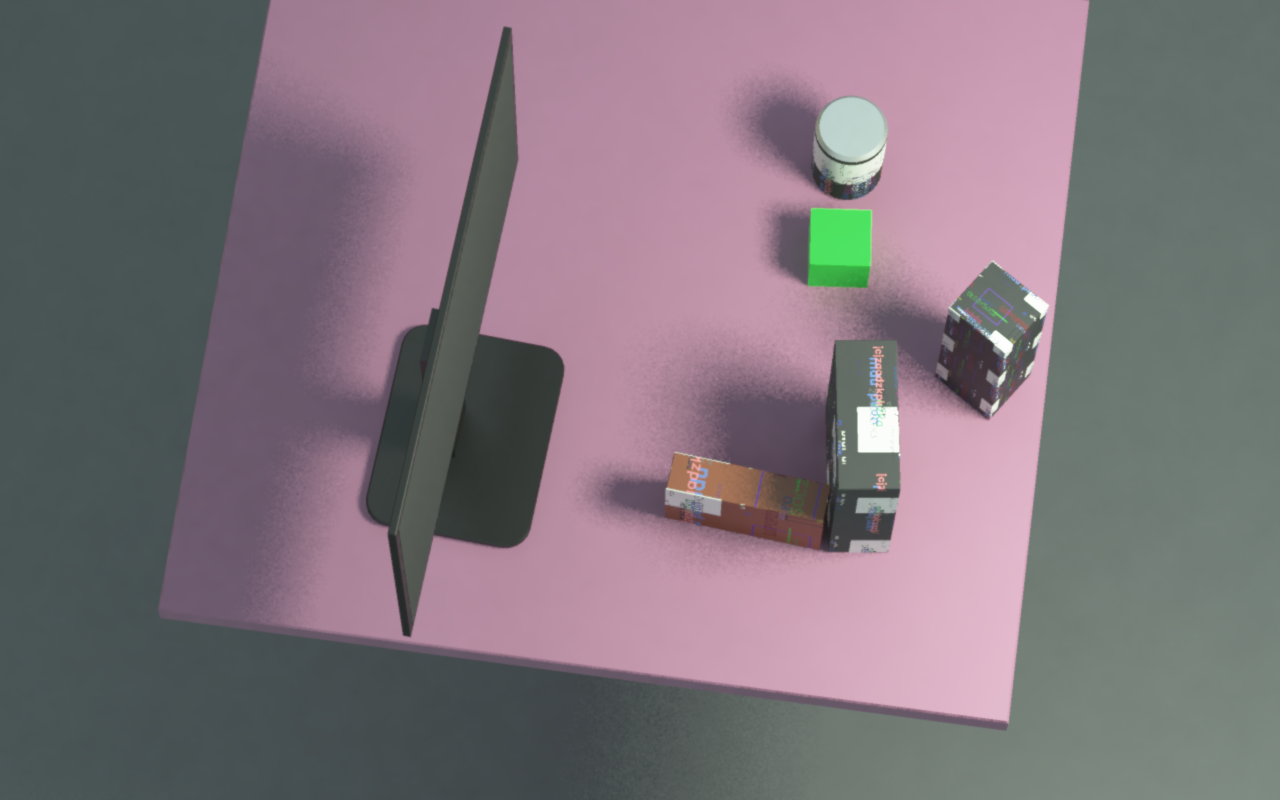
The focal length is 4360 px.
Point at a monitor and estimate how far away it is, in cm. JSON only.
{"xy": [466, 389], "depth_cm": 432.4}
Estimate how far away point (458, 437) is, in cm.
443.0
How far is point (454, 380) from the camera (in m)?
4.189
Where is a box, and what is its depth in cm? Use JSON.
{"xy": [862, 445], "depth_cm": 423.6}
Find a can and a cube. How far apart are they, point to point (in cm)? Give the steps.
Can: pixel (849, 147), depth ≈ 444.1 cm
Cube: pixel (839, 248), depth ≈ 445.5 cm
Gap in the image plane ≈ 10.3 cm
Depth gap = 445.5 − 444.1 = 1.4 cm
Distance = √(gap in the image plane² + depth gap²) = √(10.3² + 1.4²) = 10.4 cm
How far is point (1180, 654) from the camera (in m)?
5.209
